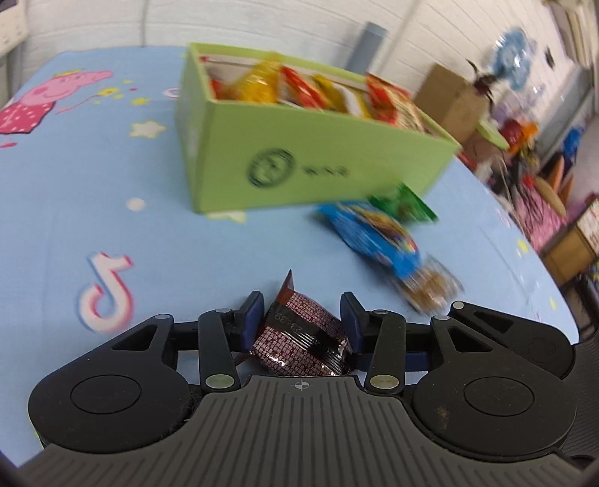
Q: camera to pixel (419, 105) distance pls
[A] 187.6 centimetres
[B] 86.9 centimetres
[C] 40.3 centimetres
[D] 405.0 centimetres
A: B
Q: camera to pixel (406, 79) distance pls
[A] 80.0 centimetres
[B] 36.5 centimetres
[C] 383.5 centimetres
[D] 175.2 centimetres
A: A
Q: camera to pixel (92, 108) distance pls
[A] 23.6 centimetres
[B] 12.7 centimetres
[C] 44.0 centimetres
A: A
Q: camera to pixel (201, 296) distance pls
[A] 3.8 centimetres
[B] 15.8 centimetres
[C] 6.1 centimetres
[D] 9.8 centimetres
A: B
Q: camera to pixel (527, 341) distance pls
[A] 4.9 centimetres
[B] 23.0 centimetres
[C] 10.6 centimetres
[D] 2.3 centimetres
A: C
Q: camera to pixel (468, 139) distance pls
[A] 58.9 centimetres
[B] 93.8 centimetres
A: B
